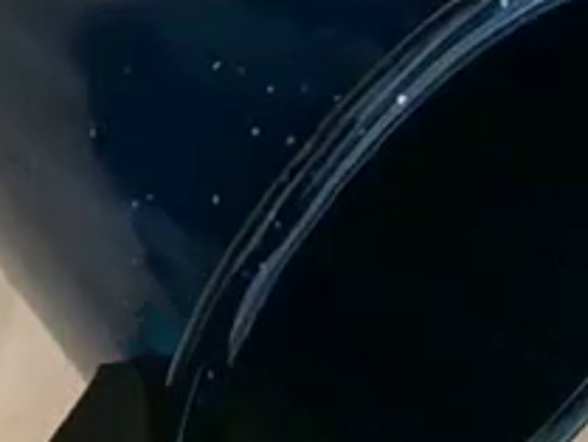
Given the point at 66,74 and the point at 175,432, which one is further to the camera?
the point at 66,74

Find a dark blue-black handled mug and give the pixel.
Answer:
(336,184)

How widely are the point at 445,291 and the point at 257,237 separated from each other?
7.7 centimetres

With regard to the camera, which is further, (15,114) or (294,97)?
(15,114)

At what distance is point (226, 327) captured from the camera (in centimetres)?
9.4

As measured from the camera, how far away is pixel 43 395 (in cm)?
27.4

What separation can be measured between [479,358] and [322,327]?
0.026 meters

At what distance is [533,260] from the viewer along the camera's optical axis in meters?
0.160

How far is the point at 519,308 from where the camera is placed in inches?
6.28

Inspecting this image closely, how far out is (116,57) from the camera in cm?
11.8

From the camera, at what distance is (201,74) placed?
110mm

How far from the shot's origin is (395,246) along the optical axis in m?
0.167

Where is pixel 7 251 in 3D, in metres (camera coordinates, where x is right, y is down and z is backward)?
(-0.044, 0.005, -0.134)

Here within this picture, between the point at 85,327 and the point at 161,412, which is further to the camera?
the point at 85,327

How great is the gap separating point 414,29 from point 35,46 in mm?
55

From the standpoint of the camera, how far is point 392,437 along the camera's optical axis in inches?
6.03

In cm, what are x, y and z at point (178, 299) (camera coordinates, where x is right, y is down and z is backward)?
(-1.3, 0.9, -10.4)
